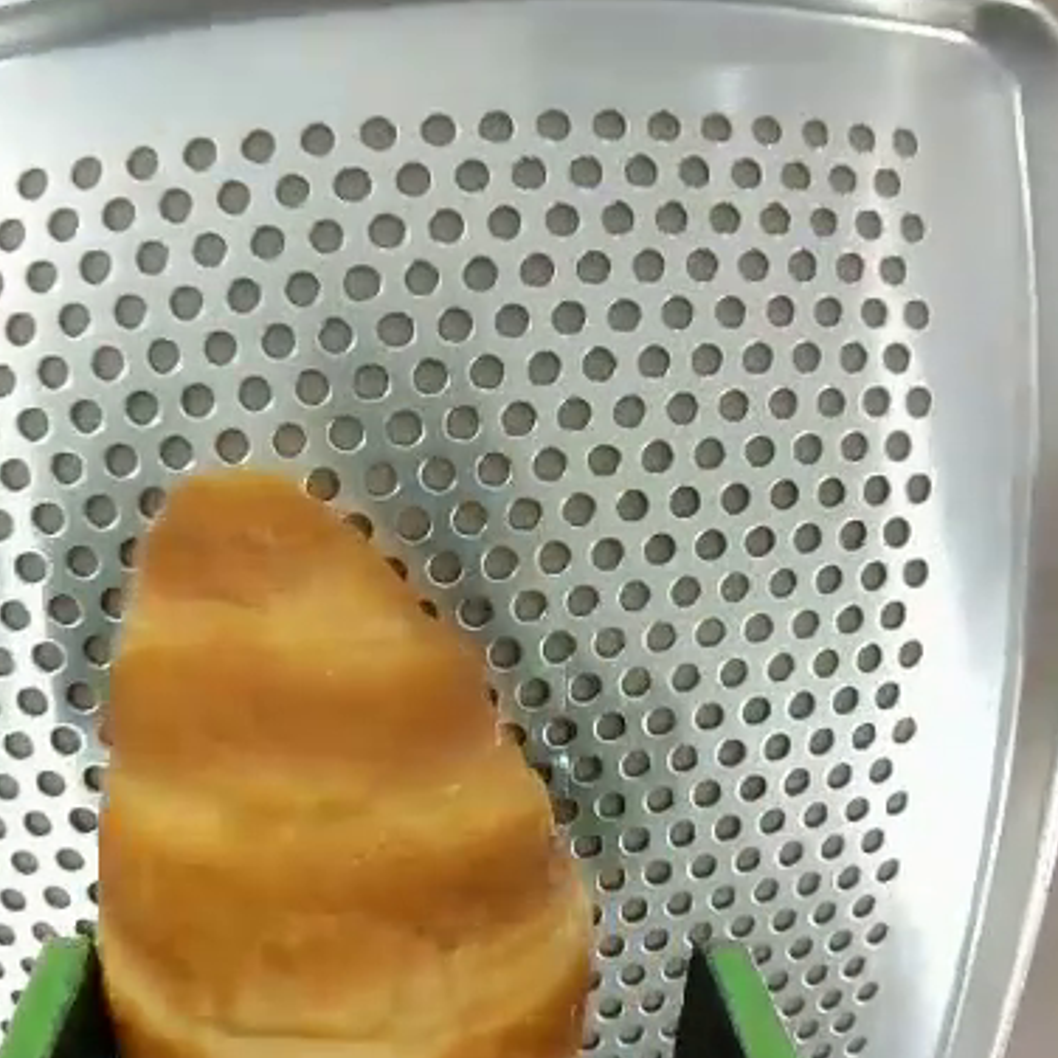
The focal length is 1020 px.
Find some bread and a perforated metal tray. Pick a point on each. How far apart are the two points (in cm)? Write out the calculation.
Bread: at (344, 910), depth ≈ 11.7 cm
Perforated metal tray: at (668, 305), depth ≈ 13.9 cm
Difference in the image plane ≈ 9.3 cm
Depth difference = 13.9 - 11.7 = 2.2 cm
Straight-line distance = sqrt(difference in the image plane^2 + depth difference^2) = sqrt(9.3^2 + 2.2^2) = 9.6 cm
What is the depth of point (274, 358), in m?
0.139
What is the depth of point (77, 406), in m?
0.140
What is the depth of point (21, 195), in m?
0.129
